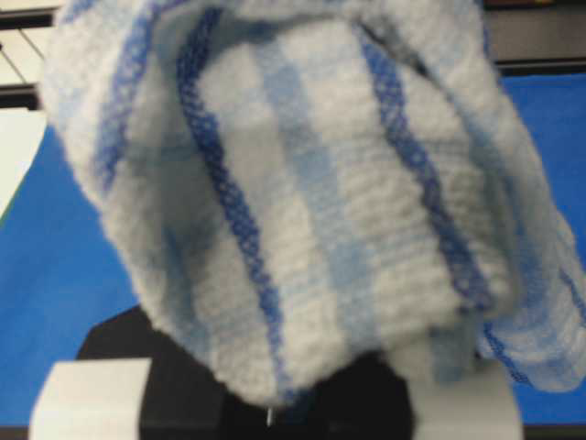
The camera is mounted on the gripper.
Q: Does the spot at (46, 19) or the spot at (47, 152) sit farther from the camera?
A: the spot at (46, 19)
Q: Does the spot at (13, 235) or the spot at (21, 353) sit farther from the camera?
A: the spot at (13, 235)
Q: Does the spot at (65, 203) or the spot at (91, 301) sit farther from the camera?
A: the spot at (65, 203)
